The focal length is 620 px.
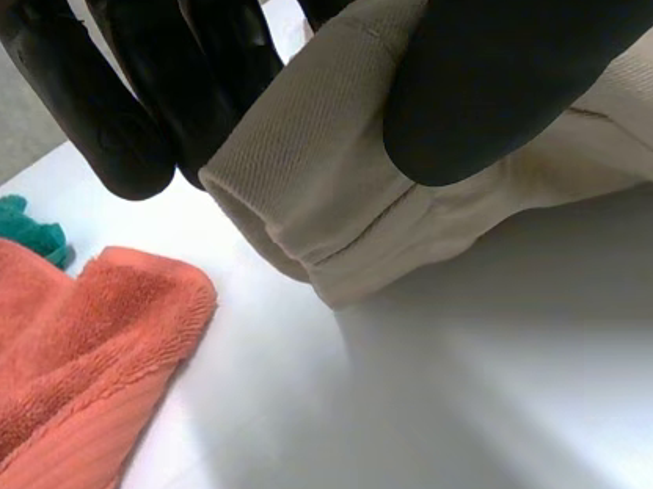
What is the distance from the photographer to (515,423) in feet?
0.588

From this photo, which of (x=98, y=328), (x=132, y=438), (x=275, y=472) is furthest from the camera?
(x=98, y=328)

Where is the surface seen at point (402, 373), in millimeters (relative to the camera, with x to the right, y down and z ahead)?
(25, 43, 212)

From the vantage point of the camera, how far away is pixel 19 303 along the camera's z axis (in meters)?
0.367

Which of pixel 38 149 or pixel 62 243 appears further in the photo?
pixel 38 149

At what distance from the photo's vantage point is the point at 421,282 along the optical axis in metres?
0.239

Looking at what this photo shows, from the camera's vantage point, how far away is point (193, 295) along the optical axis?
0.962 ft

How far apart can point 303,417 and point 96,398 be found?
9.0 centimetres

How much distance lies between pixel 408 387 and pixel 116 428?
120 millimetres

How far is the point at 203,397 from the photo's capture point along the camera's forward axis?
255 millimetres

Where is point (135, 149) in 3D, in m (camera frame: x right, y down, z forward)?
(-0.037, -0.019, 0.118)

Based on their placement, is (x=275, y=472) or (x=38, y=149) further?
(x=38, y=149)

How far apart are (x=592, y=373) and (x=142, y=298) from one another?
20.6 centimetres

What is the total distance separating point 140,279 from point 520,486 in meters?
0.200

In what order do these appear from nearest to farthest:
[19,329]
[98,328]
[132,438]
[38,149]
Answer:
[132,438], [98,328], [19,329], [38,149]

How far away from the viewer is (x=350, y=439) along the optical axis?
0.205m

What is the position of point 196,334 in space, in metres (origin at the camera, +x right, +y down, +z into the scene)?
(-0.059, 0.041, 0.282)

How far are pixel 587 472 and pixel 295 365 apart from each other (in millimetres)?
112

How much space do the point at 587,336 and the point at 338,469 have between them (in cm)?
8.5

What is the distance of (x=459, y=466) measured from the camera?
0.586 ft

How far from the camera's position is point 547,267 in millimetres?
212

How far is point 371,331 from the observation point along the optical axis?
23.4 centimetres

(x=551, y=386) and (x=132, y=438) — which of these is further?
(x=132, y=438)
